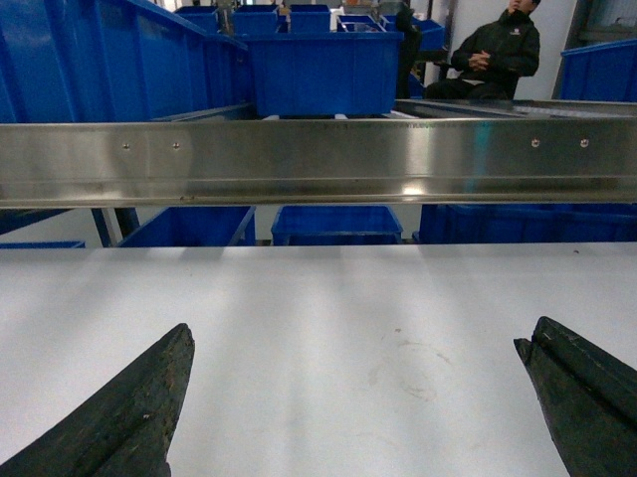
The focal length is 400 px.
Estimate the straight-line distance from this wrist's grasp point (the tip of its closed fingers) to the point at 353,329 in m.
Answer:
0.32

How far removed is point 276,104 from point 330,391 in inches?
29.55

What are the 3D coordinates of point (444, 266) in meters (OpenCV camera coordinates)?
(0.151, 0.024, 0.523)

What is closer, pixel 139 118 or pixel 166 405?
pixel 166 405

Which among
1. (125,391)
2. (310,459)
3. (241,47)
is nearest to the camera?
(125,391)

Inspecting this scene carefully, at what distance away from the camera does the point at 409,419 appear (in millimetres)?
324

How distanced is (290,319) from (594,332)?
12.47 inches

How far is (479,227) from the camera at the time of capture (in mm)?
855

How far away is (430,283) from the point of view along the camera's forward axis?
1.605 ft

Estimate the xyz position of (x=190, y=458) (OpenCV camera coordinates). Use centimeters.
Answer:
(-10.1, 15.5, 29.4)

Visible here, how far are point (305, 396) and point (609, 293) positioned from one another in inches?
15.04

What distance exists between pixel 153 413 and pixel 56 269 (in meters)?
0.55

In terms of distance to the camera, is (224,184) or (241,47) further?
(241,47)

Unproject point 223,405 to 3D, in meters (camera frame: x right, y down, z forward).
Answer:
(-0.087, 0.132, 0.335)

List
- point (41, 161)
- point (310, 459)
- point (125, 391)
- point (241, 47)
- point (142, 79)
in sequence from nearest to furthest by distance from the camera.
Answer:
point (125, 391) < point (310, 459) < point (41, 161) < point (142, 79) < point (241, 47)

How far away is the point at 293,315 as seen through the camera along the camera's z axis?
1.439 ft

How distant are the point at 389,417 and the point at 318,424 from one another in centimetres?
5.7

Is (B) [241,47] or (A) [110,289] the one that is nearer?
(A) [110,289]

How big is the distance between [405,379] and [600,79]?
119.9 cm

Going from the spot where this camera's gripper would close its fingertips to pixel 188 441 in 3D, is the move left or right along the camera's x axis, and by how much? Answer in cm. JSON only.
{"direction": "left", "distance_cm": 11.5}

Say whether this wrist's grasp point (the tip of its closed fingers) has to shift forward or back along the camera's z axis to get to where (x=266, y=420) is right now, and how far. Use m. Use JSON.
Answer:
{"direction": "forward", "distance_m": 0.223}

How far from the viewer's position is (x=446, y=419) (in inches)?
12.74

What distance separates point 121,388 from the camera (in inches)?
2.94

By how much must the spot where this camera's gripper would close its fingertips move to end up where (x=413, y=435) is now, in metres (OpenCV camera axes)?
(0.057, 0.123, 0.211)

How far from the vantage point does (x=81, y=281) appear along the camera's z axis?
1.635 feet

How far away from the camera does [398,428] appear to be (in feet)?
1.04

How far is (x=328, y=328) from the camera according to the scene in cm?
41.9
